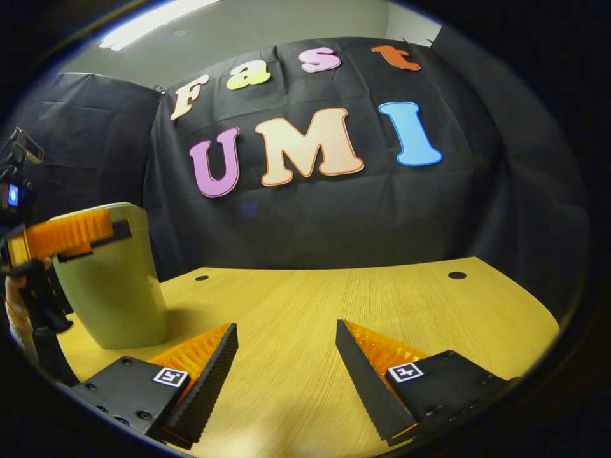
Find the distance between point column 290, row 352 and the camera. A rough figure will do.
10 inches
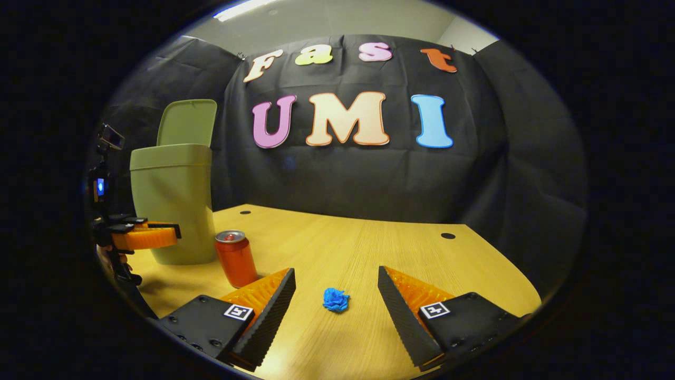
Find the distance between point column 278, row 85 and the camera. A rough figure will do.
28 inches
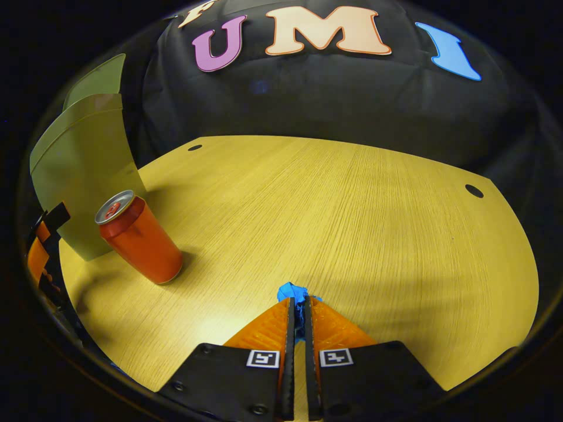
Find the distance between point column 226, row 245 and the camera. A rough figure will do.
9 inches
